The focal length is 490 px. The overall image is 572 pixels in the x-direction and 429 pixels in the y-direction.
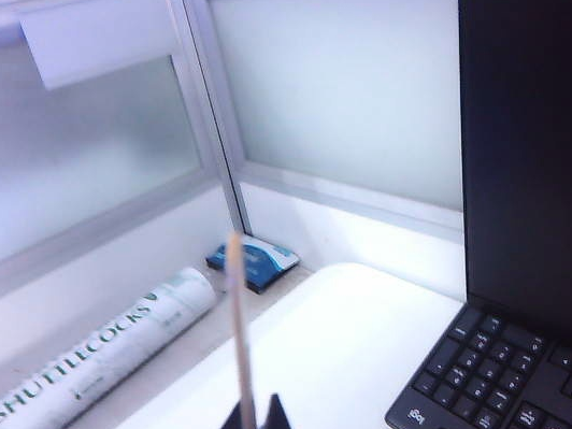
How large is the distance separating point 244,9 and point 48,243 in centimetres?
37.8

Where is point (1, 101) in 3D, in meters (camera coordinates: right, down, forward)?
(-0.318, -0.127, 0.564)

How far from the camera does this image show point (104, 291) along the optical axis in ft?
2.272

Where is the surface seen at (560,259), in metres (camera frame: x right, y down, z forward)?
(0.195, 0.032, 0.340)

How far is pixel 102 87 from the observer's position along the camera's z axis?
0.636 m

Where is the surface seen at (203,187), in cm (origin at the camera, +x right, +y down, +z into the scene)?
(-12.8, -4.2, 76.7)

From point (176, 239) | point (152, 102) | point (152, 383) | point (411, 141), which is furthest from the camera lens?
point (176, 239)

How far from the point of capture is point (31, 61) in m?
0.575

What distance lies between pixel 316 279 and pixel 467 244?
26.7 cm

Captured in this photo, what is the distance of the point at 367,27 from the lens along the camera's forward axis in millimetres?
483

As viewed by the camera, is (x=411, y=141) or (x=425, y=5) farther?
(x=411, y=141)

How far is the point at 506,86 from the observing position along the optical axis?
0.308 m

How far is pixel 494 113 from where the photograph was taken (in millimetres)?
323

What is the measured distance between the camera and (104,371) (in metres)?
0.586

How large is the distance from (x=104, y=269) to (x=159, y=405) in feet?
0.819

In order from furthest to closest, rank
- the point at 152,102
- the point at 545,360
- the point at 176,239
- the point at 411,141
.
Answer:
the point at 176,239
the point at 152,102
the point at 411,141
the point at 545,360

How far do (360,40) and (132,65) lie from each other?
1.001ft

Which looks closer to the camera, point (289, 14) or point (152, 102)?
point (289, 14)

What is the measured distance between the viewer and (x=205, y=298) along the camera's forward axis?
690 millimetres

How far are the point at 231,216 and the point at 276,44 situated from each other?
0.322m

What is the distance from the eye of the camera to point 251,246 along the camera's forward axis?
792mm

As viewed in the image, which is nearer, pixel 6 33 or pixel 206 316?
pixel 6 33

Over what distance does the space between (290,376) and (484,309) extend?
20.1 centimetres
